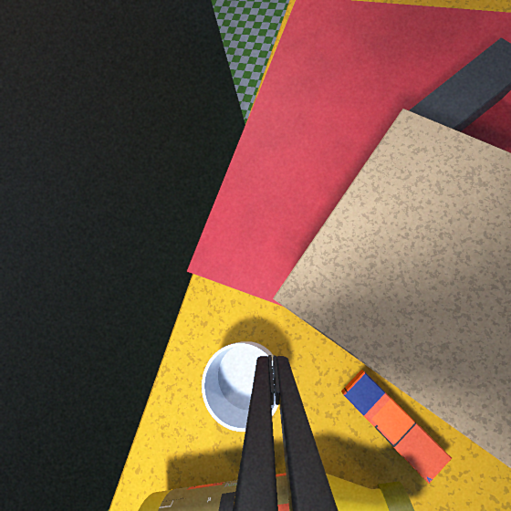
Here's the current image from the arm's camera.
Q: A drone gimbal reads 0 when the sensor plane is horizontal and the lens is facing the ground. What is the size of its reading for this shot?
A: Around 15°.
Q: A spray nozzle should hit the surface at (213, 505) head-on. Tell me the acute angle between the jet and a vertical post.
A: Around 67°.
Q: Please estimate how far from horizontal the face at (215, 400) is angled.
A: Around 86°.
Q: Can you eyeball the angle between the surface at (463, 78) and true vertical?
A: Around 90°.
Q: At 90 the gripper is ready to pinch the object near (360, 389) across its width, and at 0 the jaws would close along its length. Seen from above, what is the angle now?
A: Around 45°.
